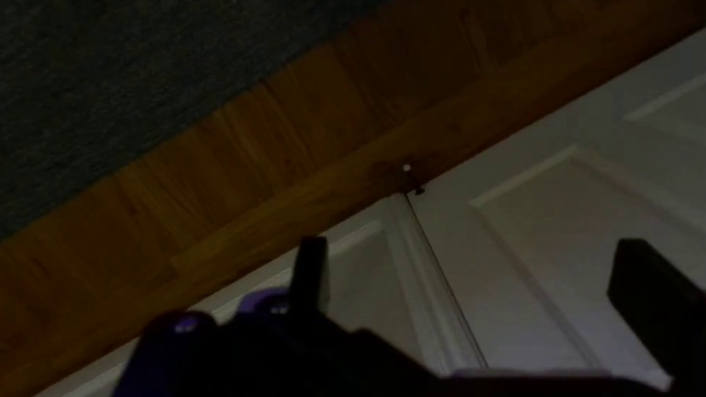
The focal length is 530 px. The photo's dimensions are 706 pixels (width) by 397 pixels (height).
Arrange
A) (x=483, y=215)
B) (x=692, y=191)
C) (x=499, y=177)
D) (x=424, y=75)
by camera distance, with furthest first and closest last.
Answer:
(x=424, y=75) → (x=499, y=177) → (x=483, y=215) → (x=692, y=191)

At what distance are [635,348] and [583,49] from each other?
889mm

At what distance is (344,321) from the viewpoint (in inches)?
37.50

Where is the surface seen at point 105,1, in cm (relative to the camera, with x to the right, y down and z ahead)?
(-52.6, -42.0, 116.1)

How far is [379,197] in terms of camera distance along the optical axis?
4.427 feet

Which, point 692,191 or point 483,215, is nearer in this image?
point 692,191

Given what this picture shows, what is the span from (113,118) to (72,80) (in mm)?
114

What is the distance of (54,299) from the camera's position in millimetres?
1402

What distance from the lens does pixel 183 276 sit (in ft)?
4.581

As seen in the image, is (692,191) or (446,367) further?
(692,191)

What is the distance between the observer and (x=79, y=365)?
1.476m

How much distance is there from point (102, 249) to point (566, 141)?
1.144 meters

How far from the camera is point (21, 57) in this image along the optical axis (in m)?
1.193

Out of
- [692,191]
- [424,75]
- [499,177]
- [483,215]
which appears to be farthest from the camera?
[424,75]

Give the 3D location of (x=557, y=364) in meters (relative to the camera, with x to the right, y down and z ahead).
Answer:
(0.247, 0.200, 0.618)

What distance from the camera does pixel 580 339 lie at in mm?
633

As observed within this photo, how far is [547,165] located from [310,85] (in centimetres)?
56.1

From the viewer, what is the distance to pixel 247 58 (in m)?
1.211

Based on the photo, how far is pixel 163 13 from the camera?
1.174 metres

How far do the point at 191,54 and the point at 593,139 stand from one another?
2.914 ft

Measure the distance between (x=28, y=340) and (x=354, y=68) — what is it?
112.7 centimetres

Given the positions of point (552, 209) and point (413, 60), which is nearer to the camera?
point (552, 209)

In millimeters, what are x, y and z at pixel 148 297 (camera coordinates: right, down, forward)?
(-539, 263, 1412)
